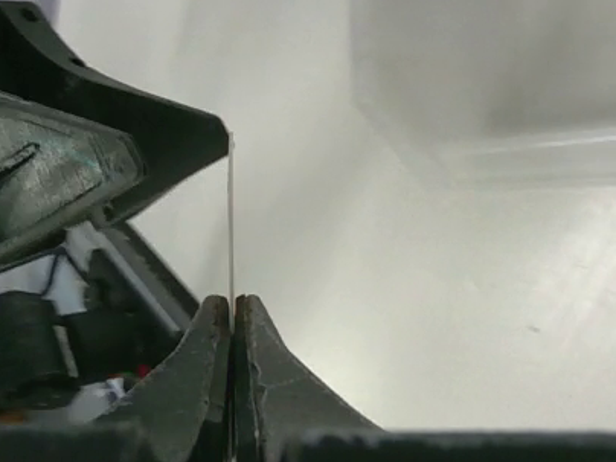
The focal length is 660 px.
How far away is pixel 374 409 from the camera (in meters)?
0.386

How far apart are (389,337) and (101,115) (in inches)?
8.23

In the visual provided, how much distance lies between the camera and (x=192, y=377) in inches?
3.71

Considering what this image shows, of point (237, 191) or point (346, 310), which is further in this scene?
point (237, 191)

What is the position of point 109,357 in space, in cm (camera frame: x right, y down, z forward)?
(-16.1, 10.2, 51.7)

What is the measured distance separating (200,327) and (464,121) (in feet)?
0.776

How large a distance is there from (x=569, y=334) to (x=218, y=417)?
0.249 meters

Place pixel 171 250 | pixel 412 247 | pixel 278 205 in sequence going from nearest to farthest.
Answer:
pixel 412 247, pixel 278 205, pixel 171 250

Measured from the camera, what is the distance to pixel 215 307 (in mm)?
133

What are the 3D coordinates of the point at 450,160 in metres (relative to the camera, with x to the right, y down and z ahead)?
(0.069, -0.034, 0.332)

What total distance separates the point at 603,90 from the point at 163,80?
0.339 meters

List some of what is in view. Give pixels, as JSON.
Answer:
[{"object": "clear tray", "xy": [542, 109]}]

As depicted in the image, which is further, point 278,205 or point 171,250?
point 171,250

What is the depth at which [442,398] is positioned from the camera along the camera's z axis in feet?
1.146

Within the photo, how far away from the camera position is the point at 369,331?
0.382 m

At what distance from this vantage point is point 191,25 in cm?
48.0

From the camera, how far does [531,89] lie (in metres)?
0.299

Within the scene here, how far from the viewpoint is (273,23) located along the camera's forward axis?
41.5 centimetres
